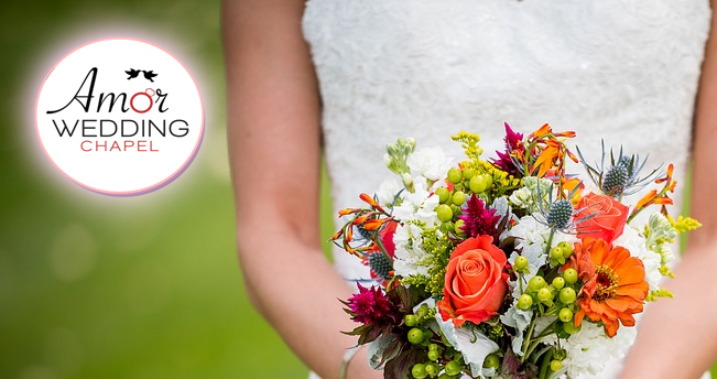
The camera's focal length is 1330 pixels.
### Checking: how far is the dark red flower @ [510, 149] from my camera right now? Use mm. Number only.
974

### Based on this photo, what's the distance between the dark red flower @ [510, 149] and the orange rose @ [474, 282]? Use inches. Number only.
4.5

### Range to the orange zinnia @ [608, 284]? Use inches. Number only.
36.4

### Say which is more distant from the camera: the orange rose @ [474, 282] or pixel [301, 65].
pixel [301, 65]

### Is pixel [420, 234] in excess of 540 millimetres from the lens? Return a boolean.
True

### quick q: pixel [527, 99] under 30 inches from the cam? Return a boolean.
False

